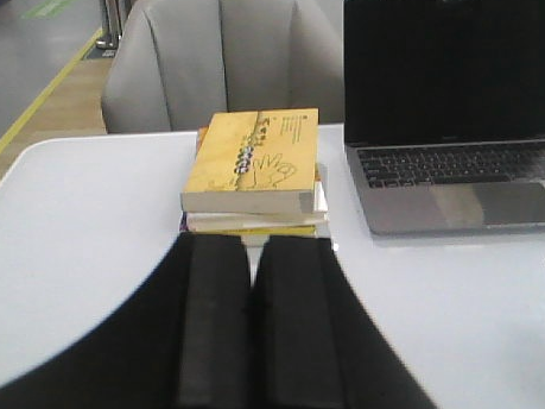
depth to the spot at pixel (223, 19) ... 1122 mm
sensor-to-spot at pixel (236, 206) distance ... 632 mm
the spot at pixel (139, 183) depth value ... 774 mm
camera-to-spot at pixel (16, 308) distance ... 578 mm
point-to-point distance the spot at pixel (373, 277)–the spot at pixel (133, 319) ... 530 mm
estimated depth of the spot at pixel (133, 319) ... 87 mm
